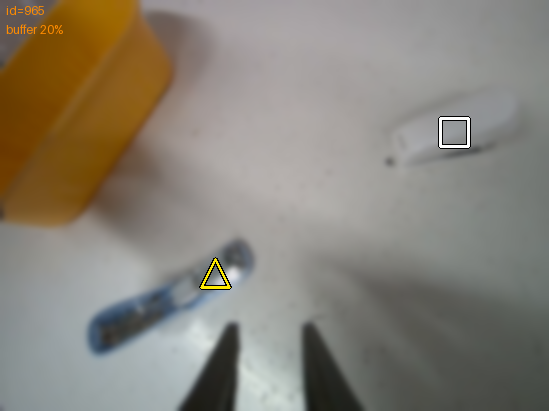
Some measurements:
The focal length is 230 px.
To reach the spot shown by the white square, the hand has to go right.
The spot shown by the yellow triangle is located 3.4 inches from the end effector's fingertips.
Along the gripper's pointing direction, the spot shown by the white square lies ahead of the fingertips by 2.7 inches.
